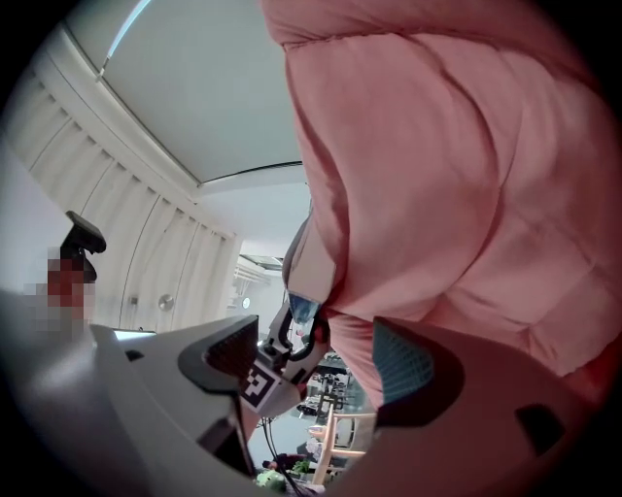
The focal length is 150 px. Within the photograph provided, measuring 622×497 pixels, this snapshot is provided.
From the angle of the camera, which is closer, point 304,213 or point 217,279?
point 304,213

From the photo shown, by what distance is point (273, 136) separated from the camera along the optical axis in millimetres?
952

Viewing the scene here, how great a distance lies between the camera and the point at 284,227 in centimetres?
198.2

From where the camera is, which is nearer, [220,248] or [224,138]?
[224,138]

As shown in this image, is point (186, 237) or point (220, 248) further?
point (220, 248)

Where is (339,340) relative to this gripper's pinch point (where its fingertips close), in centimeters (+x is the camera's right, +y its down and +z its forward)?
(6.2, 13.0, 14.6)

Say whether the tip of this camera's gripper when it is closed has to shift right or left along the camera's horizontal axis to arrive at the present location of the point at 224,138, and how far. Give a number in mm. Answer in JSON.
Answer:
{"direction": "left", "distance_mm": 704}

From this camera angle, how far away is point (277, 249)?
3.03 m

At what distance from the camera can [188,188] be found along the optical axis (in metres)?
1.33

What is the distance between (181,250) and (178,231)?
253 millimetres

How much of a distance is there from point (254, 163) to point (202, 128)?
1.816 ft

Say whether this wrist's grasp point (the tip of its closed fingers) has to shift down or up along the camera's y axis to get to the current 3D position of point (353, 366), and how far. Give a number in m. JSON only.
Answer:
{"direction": "down", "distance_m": 0.178}

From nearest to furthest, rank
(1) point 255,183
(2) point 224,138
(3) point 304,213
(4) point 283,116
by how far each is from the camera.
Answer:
(4) point 283,116 → (2) point 224,138 → (1) point 255,183 → (3) point 304,213

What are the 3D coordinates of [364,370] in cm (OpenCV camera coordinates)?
(9.6, 22.1, 20.6)

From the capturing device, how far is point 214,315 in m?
1.96

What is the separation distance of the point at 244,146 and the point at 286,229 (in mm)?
1202

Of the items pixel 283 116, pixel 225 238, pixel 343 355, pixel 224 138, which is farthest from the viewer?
pixel 225 238

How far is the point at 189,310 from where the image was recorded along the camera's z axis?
5.129 feet

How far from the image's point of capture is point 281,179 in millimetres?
1203

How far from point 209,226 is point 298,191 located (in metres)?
1.60

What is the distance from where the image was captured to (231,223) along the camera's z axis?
2.05m

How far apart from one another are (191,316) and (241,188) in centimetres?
185.5

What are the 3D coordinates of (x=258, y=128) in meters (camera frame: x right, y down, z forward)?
(-0.395, -0.876, 0.882)

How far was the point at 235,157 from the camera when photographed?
1.16 meters

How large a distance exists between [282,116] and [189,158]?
111.2 cm

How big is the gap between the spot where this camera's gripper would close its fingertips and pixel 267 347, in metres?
0.15

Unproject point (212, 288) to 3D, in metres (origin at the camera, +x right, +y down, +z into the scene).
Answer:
(-1.538, 0.666, 1.984)
